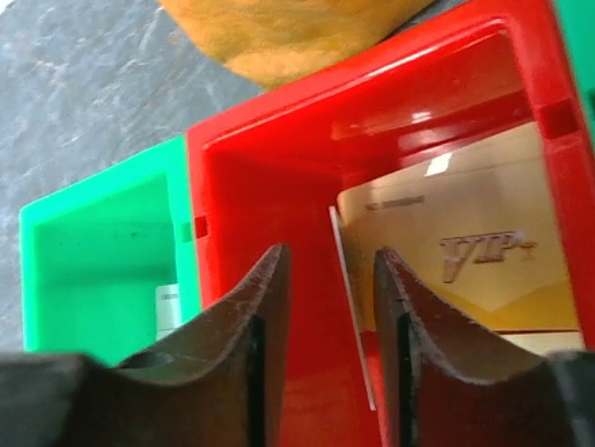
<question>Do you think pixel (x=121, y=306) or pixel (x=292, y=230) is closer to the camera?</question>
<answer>pixel (x=292, y=230)</answer>
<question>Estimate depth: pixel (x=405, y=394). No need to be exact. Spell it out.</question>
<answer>eighty-two millimetres</answer>
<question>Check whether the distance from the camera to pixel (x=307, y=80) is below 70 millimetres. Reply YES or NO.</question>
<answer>NO</answer>
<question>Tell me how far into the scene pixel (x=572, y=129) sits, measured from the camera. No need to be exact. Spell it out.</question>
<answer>one hundred four millimetres</answer>
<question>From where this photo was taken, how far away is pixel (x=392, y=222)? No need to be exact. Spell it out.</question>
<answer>one hundred ninety-eight millimetres</answer>
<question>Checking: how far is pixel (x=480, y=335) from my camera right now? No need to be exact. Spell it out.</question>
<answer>eighty-five millimetres</answer>
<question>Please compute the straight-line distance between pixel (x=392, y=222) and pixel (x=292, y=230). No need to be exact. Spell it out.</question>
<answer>thirty-eight millimetres</answer>
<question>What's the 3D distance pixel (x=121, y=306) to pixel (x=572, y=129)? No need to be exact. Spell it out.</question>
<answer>two hundred thirty millimetres</answer>
